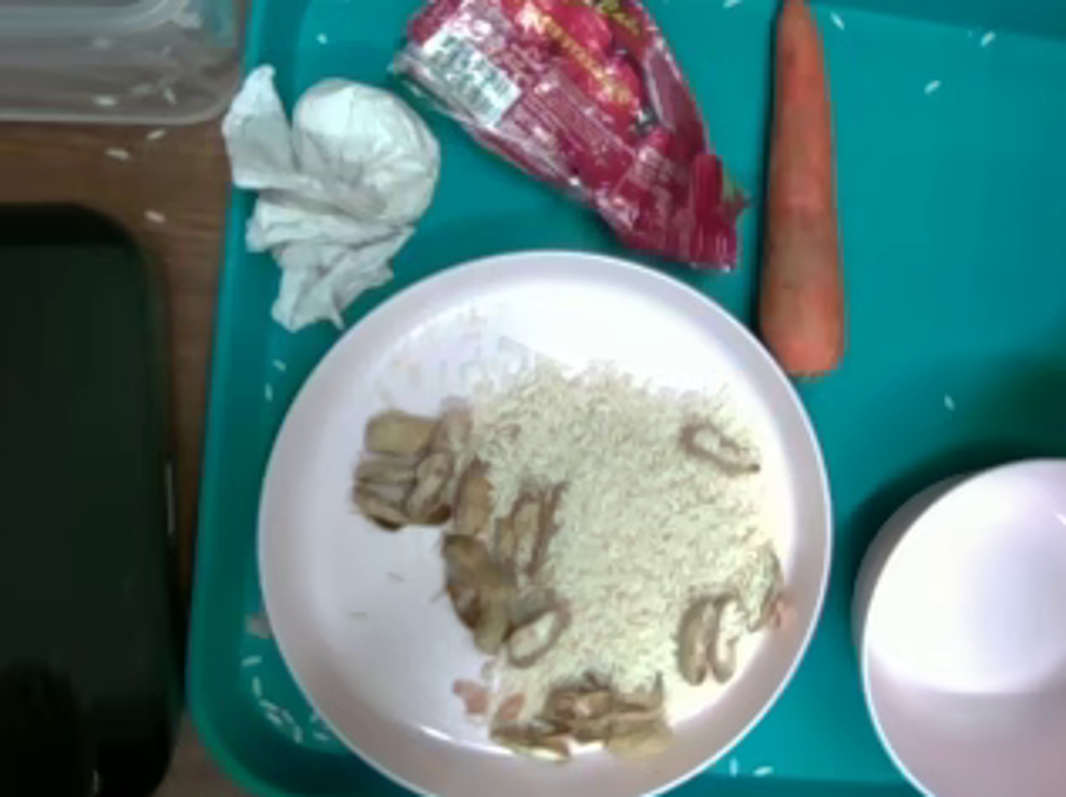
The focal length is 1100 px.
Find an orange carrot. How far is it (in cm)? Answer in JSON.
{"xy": [798, 280], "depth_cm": 35.7}
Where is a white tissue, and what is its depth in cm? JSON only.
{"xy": [334, 166], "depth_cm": 33.1}
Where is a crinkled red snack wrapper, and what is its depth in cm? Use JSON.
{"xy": [536, 58], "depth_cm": 35.2}
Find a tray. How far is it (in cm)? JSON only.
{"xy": [1007, 163], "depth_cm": 38.9}
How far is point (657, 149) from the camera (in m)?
0.353
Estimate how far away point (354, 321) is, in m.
0.366
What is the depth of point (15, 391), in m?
0.353
